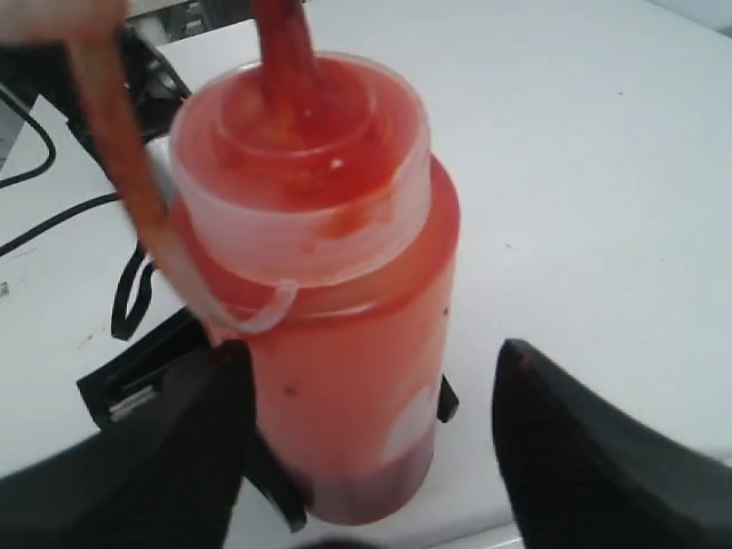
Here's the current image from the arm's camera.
Please tell me the depth of the surface at 413,32 as seen from the camera. I need it in cm. Tell me briefly.
I'd estimate 69.6 cm.

Report the depth value at the surface at 523,451. I need it in cm. Tell me briefly.
Roughly 10.2 cm from the viewpoint.

Depth estimate for the surface at 479,404, please. I need it in cm. Tell me briefly.
About 28.6 cm.

